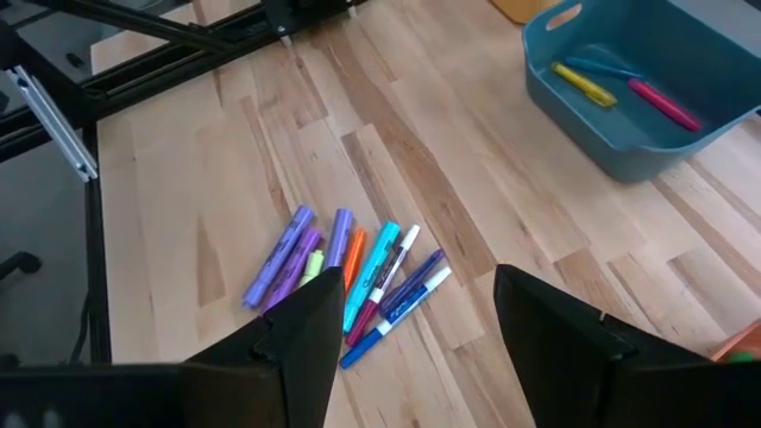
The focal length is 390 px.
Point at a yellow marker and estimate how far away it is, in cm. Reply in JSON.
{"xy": [585, 82], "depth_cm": 44.1}
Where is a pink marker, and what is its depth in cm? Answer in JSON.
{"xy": [666, 106], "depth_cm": 41.3}
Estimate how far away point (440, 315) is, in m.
0.367
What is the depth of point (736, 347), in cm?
30.3
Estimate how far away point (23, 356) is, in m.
1.380
